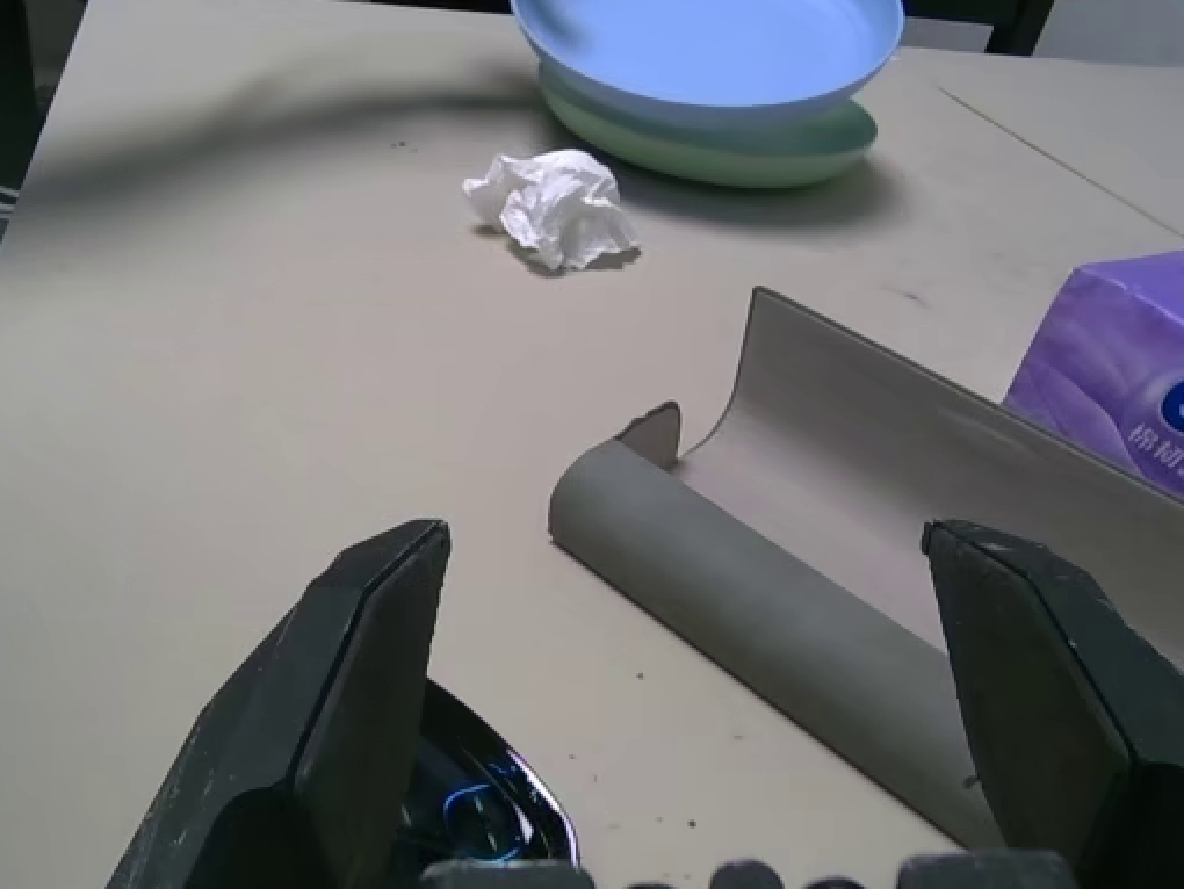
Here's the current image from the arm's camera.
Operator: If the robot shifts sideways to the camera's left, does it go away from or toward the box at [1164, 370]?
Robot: Away from
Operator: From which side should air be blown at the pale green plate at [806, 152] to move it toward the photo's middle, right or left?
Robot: Right
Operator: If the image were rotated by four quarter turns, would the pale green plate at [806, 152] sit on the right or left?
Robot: Right
